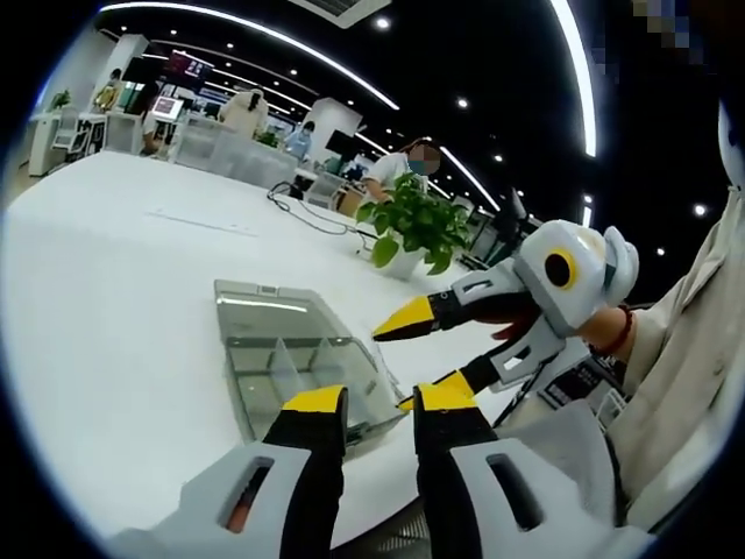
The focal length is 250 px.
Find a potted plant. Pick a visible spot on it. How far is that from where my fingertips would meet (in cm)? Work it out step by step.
Where the fingertips would meet: pixel (385, 393), depth ≈ 11.6 cm
Potted plant: pixel (420, 226), depth ≈ 68.8 cm
Forward = object depth − fingertip depth = 68.8 − 11.6 = 57.2 cm
Right of the fingertips ≈ 11.8 cm
Down from the fingertips ≈ -20.8 cm
Total distance = √(forward² + right² + down²) = √(57.2² + 11.8² + (-20.8)²) = 62.0 cm
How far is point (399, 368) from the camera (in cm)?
36.4
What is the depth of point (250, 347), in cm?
21.0
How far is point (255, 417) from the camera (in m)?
0.176
